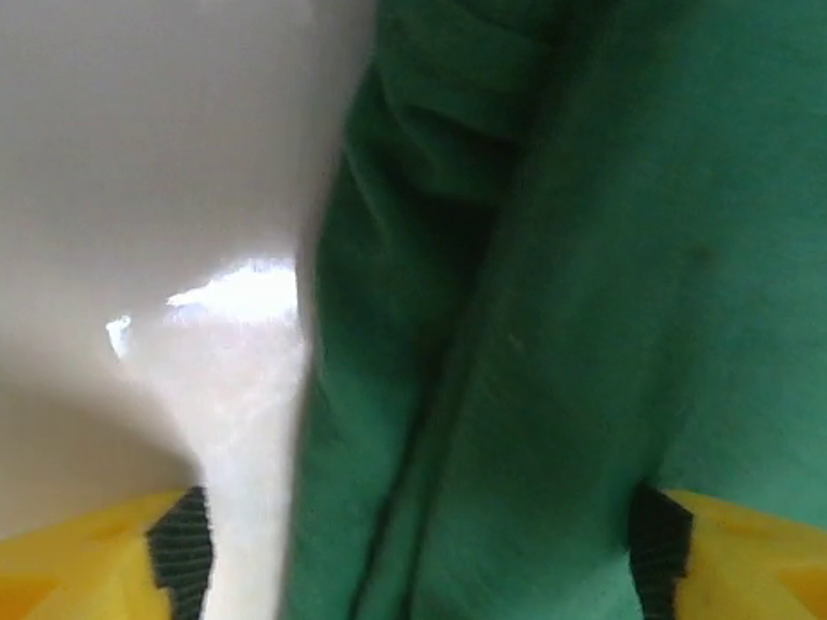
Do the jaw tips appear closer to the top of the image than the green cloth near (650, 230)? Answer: No.
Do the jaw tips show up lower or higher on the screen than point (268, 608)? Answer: Higher.
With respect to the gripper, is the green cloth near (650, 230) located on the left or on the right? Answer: Right.
